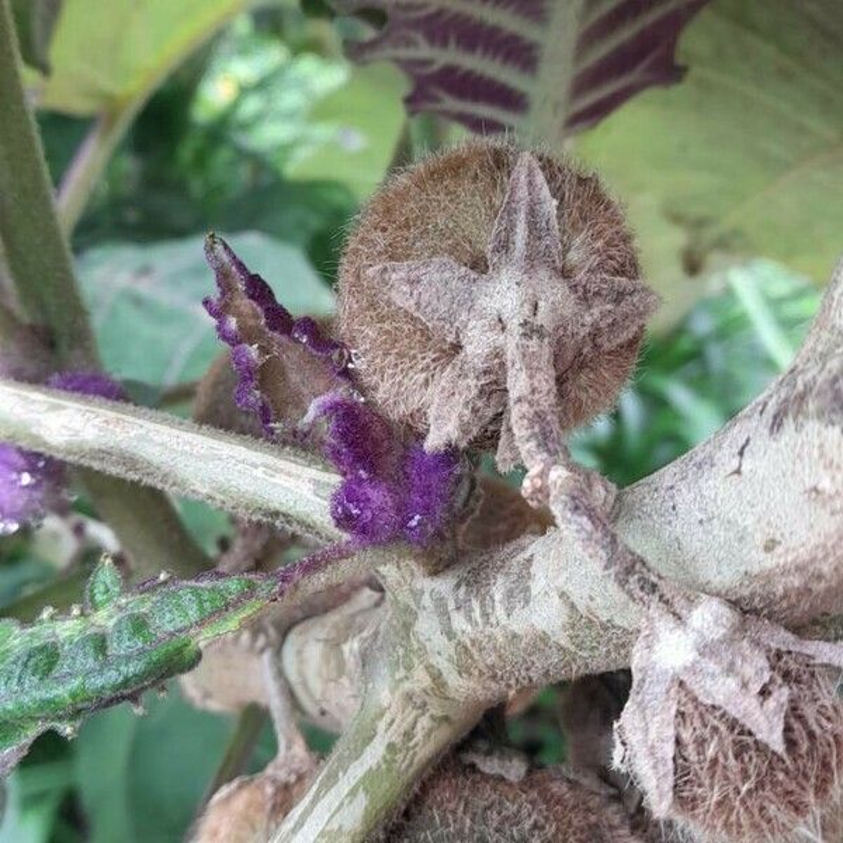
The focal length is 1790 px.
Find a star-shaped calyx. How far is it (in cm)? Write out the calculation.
Position in the image: (514, 328)
Endpoints: (500, 465), (534, 156)
Apparent span = sqrt((534 - 500)^2 + (465 - 156)^2) = 311 px
Real span ≈ 4.6 cm
Distance from the camera = focal length * real span / apparent span = 1790 * 4.6 / 311 = 26.5 cm
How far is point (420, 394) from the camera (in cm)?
27.2
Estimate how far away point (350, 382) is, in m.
0.287
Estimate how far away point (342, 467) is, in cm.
27.7
